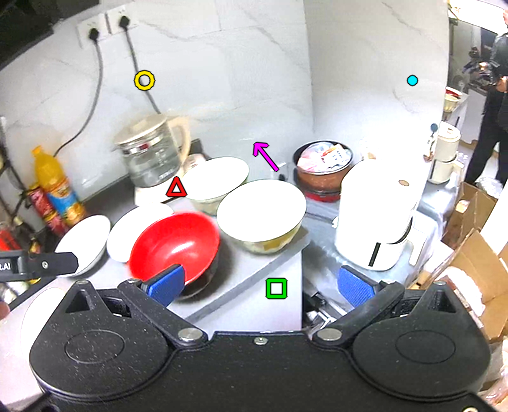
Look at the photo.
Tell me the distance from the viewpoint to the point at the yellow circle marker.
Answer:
54.6 cm
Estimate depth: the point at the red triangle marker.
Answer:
58.9 cm
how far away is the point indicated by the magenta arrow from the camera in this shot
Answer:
91.6 cm
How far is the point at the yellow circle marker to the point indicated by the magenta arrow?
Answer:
50.1 cm
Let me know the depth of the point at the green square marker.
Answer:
50.0 cm
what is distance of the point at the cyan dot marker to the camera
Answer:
54.4 cm
